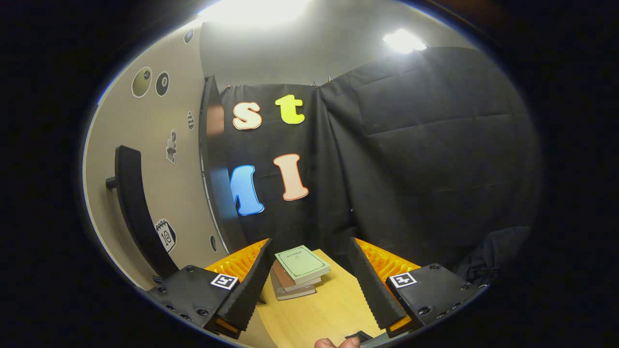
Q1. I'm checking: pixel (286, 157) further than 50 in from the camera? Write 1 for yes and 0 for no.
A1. 0

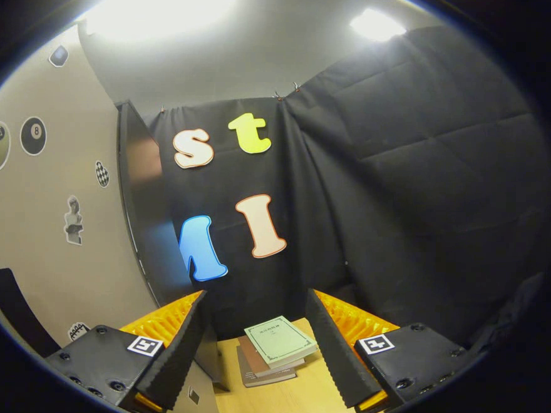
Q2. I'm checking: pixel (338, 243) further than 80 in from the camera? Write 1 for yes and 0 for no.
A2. 0

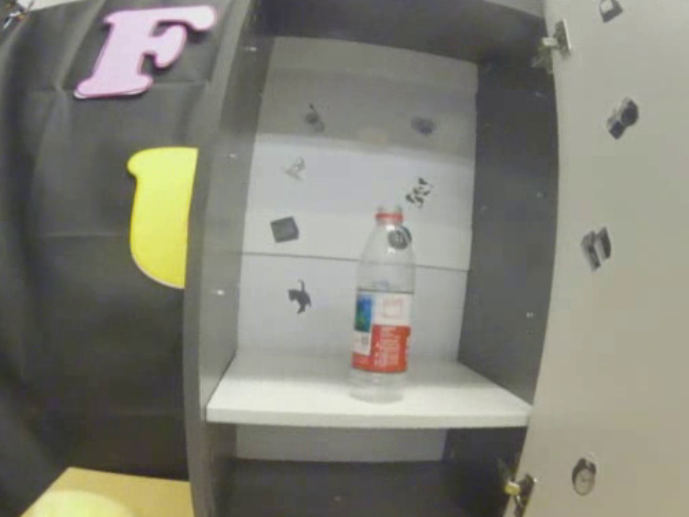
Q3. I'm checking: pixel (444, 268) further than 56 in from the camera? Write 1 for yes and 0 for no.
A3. 0

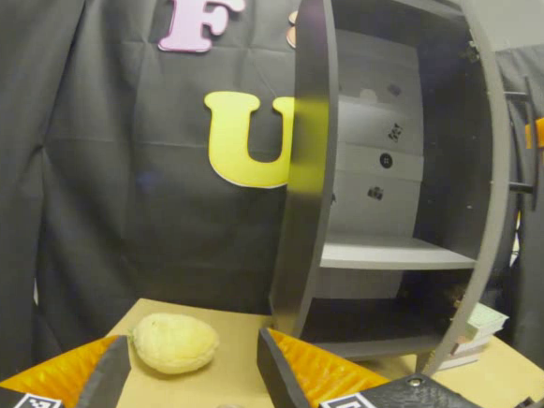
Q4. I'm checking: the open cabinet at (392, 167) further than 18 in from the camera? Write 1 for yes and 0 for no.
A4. 1

